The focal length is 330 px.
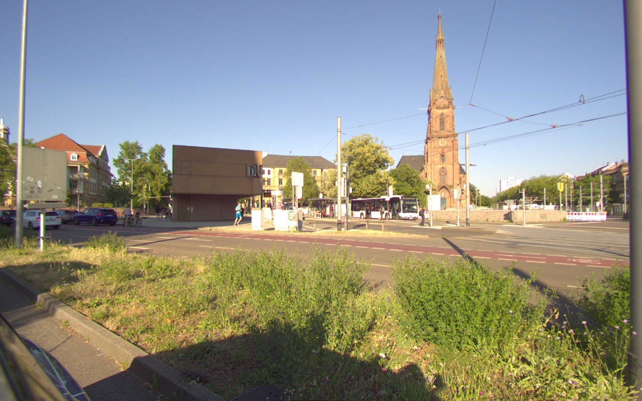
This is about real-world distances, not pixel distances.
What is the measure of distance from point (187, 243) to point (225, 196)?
2299 cm

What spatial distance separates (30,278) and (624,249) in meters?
18.2

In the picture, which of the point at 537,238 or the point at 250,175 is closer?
the point at 537,238

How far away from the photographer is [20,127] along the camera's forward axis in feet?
39.1

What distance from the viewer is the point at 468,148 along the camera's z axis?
25978mm

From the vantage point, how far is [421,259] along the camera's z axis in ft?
32.6

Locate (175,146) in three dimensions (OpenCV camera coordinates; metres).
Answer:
(-14.05, -5.16, 33.24)

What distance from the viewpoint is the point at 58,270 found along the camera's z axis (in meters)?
7.48

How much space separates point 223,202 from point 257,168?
607 centimetres

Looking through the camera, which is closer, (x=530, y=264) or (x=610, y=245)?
(x=530, y=264)

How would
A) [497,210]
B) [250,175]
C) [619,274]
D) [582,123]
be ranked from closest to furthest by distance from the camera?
[619,274]
[582,123]
[250,175]
[497,210]

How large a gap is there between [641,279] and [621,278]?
0.32m

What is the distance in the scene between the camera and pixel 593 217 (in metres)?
40.6

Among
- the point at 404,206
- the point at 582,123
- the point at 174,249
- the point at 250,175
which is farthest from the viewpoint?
the point at 404,206

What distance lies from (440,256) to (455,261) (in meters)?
0.84

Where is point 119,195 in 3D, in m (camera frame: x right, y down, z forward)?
(-25.86, -0.52, 43.92)

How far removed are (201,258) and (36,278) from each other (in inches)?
173

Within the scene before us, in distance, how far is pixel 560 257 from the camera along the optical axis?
1006 cm

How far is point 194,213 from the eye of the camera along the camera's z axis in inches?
1459

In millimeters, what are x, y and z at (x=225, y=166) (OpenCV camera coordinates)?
(-9568, -3365, 35102)

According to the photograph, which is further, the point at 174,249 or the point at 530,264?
the point at 174,249

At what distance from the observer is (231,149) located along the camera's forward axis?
1398 inches

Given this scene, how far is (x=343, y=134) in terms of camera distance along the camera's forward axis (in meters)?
21.5
